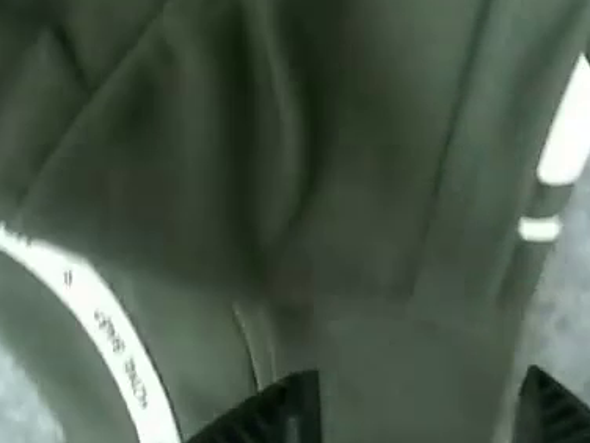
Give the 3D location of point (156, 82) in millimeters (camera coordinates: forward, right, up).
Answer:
(140, -26, 26)

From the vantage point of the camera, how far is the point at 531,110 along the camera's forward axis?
0.13m

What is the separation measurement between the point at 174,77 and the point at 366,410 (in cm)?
8.5

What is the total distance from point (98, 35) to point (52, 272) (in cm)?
5.3

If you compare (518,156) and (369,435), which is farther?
(369,435)

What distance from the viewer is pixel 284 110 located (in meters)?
0.14

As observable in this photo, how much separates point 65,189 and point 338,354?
0.224 ft

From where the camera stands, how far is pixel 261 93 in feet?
0.46

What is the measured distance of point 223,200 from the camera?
14.5cm

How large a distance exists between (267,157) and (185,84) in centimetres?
2.1

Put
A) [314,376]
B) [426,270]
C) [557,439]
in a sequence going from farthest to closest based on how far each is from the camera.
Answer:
[426,270], [314,376], [557,439]

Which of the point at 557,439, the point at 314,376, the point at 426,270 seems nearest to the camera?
the point at 557,439

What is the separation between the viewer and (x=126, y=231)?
134mm

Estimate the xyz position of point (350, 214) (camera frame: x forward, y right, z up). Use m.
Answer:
(0.148, 0.012, 0.002)

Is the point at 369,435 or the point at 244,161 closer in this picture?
the point at 244,161

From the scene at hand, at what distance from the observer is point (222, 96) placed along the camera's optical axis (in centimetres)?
14.2

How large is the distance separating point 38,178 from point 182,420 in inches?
2.69

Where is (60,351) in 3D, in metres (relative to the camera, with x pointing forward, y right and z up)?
(0.165, -0.053, -0.029)

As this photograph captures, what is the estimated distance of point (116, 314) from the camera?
0.16 m

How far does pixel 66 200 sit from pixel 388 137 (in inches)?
2.44

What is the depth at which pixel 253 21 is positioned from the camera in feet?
0.48

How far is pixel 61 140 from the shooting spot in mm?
130

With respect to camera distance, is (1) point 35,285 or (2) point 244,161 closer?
(2) point 244,161
